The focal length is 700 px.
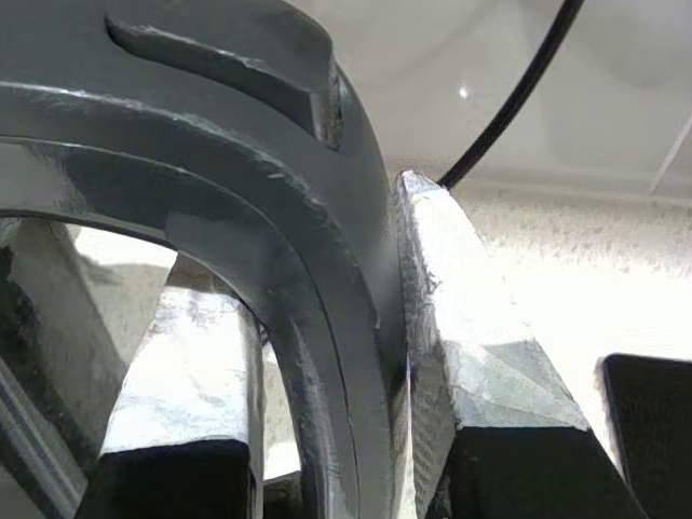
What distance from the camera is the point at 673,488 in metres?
0.296

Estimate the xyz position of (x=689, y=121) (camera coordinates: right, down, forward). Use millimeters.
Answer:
(143, -59, 311)

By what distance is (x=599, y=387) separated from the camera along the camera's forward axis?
0.323m

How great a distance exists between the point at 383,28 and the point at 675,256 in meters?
0.182

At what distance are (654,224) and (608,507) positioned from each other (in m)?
0.303

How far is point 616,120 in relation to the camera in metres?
0.313

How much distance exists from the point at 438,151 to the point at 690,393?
151 millimetres

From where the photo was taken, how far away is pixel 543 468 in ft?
0.255

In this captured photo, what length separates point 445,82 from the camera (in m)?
0.305

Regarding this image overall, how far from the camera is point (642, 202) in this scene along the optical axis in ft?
1.138

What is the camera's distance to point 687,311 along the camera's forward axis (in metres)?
0.351

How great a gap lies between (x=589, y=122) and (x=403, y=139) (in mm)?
80

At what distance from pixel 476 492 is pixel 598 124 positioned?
0.887 ft

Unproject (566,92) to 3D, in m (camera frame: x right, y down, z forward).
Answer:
(0.091, -0.070, 0.303)

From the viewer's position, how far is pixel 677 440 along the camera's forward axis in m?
0.309

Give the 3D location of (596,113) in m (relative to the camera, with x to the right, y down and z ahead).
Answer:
(0.105, -0.062, 0.310)

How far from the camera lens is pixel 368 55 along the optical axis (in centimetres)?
29.8
